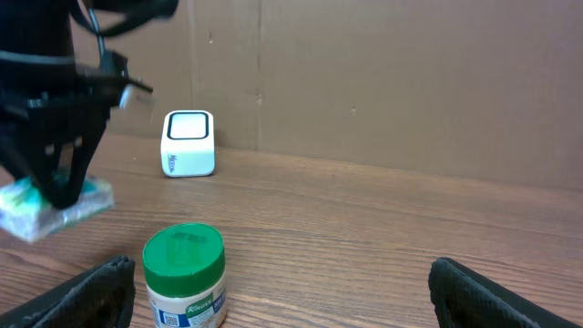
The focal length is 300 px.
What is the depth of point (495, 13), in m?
0.48
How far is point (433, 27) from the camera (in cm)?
50.6
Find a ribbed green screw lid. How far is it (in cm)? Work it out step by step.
Location: (185, 249)
Endpoints: (143, 260), (224, 260)
Span in the image = 224 - 143 = 81 px
Physical span ≈ 6.3 cm
Distance = focal length · physical span / span in the image = 300 · 6.3 / 81 = 23.3 cm
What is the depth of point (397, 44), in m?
0.53
